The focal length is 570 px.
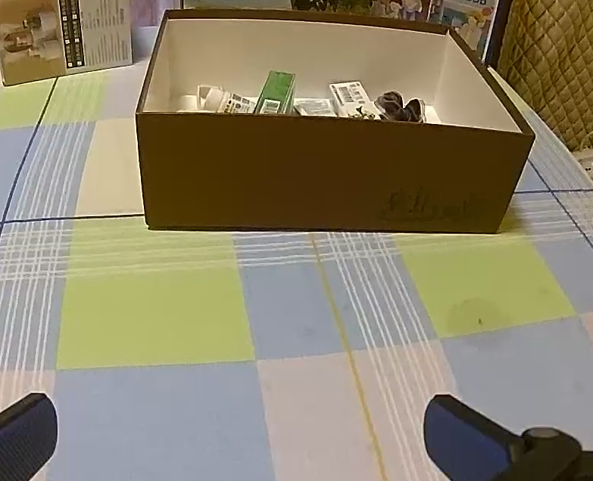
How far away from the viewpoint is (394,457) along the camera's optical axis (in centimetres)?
35.7

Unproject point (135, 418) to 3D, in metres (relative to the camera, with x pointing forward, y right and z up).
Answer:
(0.359, -0.107, -0.121)

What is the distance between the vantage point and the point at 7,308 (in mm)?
416

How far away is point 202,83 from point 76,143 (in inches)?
6.81

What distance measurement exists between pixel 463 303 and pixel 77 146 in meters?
0.43

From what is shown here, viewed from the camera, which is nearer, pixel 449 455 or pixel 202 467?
pixel 449 455

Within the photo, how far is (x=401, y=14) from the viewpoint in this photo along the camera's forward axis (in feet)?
2.72

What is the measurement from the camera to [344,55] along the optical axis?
2.158 ft

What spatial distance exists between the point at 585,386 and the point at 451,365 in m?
0.12

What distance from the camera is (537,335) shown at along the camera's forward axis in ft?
1.48

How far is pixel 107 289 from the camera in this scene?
0.44m

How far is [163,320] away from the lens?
42.6 cm

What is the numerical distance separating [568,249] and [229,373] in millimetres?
372

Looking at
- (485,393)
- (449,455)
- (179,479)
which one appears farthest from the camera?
(485,393)

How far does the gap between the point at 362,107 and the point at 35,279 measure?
401mm

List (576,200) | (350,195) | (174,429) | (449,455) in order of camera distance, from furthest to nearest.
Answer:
(576,200) > (350,195) > (174,429) > (449,455)

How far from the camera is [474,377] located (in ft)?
1.35

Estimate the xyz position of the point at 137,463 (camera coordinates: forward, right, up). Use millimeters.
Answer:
(334, -101, -144)

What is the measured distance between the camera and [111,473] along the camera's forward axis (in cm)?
32.6

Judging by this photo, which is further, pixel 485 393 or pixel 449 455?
pixel 485 393

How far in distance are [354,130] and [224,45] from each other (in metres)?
0.27

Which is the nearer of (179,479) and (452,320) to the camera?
(179,479)

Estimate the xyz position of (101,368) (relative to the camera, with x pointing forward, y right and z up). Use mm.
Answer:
(386, -140, -93)
